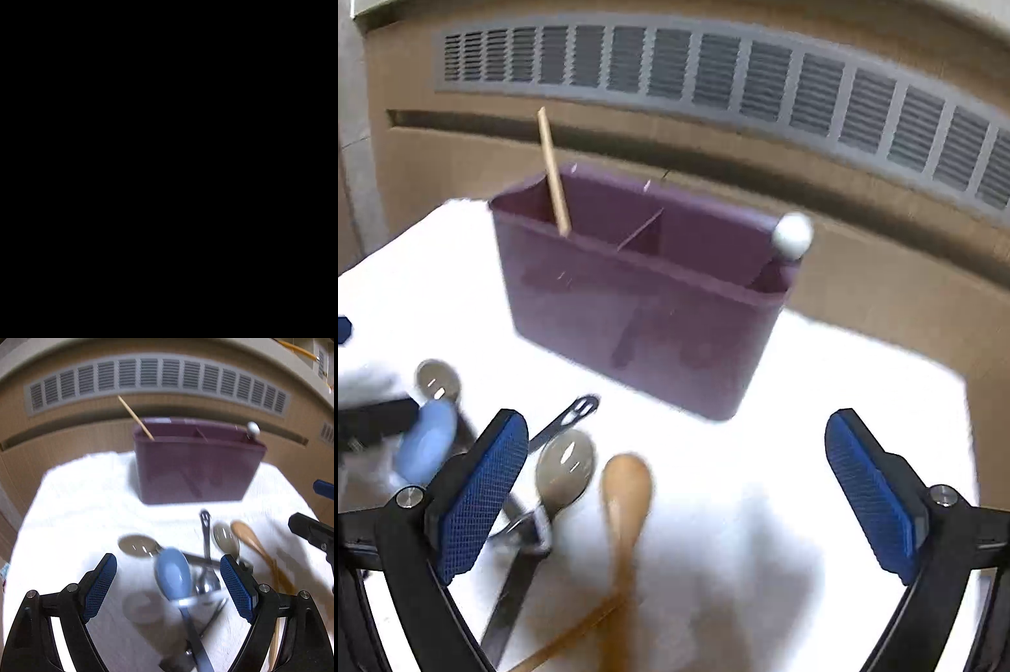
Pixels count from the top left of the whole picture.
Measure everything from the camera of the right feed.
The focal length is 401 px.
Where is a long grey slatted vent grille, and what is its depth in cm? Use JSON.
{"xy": [744, 80], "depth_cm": 24.9}
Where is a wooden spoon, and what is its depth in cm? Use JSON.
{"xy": [624, 498], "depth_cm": 18.8}
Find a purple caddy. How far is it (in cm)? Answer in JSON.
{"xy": [640, 308], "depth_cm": 20.5}
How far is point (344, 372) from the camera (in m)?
0.215
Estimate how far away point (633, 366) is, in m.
0.236
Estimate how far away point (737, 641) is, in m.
0.136
